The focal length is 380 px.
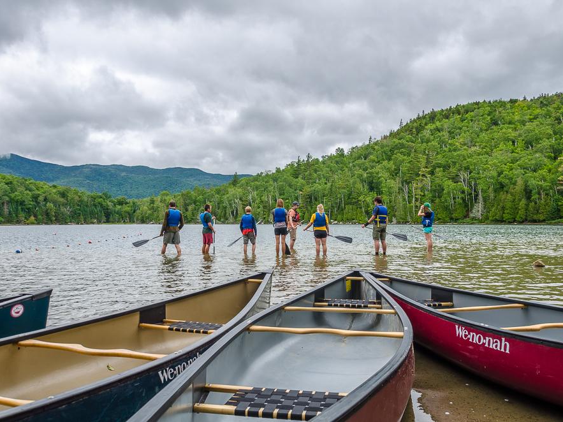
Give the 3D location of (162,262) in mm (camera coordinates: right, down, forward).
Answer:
(-4917, 2142, 15784)

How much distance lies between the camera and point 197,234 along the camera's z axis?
2123 inches

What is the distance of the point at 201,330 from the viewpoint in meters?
4.73

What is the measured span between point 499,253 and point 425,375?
15711 millimetres

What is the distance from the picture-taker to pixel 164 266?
14463mm

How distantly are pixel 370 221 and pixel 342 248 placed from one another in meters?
5.88

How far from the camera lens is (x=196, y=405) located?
8.36ft

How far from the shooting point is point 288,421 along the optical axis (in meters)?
2.60

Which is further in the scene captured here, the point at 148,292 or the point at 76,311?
the point at 148,292

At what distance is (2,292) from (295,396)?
9.48 m

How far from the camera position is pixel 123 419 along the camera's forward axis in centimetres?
264

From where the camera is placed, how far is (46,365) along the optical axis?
3722 millimetres

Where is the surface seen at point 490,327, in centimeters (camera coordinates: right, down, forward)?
(218, 122, 391)

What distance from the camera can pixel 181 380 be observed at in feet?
7.95

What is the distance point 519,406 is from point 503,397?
208 millimetres

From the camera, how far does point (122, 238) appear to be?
4346cm

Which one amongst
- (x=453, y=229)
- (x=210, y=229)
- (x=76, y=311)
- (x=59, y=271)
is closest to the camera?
(x=76, y=311)

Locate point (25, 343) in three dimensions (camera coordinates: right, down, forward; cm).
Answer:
(-242, 125, 361)

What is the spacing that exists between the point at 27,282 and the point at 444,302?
35.6 ft

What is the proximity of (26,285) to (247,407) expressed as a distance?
10.2 meters

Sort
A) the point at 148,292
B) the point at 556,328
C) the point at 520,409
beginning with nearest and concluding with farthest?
the point at 520,409 < the point at 556,328 < the point at 148,292

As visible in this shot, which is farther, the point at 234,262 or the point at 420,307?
the point at 234,262

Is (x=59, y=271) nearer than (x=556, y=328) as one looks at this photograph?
No
